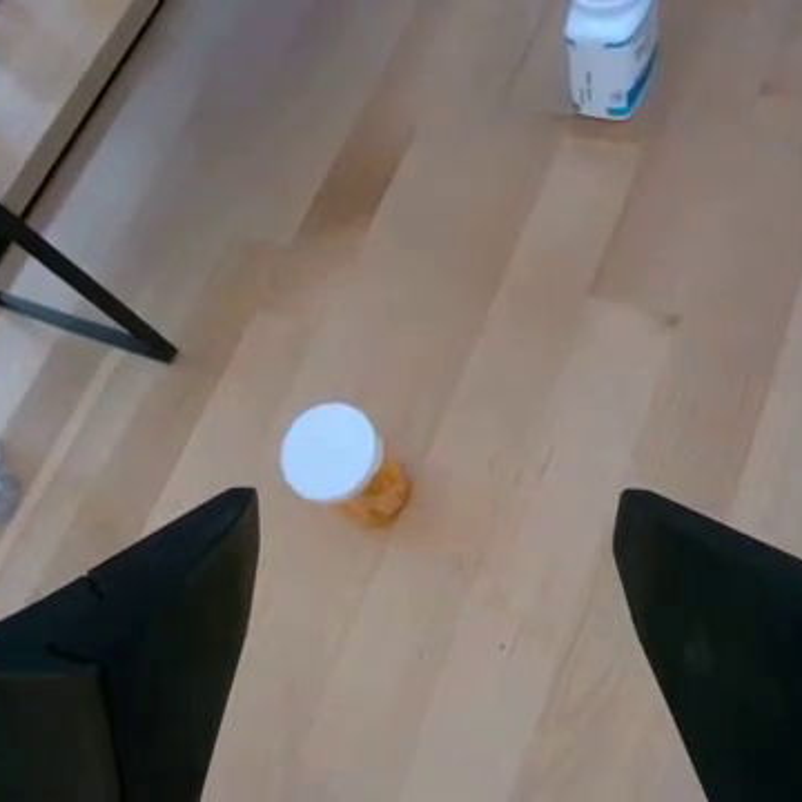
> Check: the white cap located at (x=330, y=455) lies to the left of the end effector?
yep
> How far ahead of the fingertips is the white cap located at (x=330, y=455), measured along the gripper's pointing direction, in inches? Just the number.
7.6
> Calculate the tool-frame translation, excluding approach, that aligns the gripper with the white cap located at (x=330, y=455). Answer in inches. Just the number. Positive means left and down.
1.1, 2.8
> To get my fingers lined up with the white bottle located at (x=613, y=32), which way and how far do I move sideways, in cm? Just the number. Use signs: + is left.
-11.2
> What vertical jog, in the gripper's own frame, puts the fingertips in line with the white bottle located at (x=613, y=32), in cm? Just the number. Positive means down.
-11.0
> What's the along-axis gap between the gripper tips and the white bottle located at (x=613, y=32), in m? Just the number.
0.308
